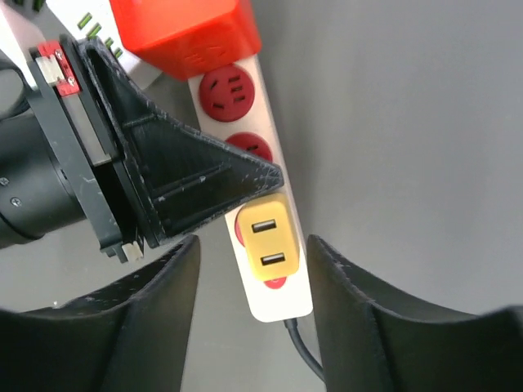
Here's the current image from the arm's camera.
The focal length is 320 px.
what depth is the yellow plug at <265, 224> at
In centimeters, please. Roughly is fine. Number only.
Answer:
18
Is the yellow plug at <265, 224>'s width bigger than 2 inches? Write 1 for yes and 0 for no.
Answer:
0
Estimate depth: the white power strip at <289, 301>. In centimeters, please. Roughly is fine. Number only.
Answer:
22
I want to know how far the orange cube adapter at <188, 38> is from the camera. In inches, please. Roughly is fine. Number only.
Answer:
6
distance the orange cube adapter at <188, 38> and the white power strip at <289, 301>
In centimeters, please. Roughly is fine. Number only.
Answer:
17
